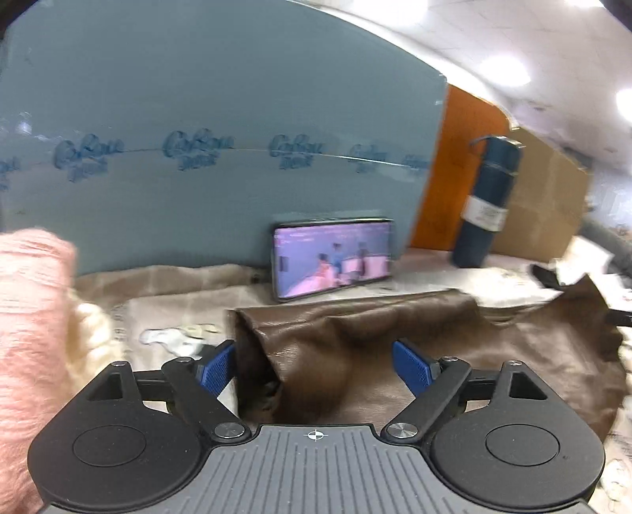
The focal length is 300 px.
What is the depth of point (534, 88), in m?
3.161
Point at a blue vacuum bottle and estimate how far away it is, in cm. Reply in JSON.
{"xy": [484, 214], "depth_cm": 38.4}
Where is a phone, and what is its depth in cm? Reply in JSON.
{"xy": [316, 257], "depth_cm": 28.2}
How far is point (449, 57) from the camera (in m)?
3.587
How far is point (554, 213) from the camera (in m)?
0.518
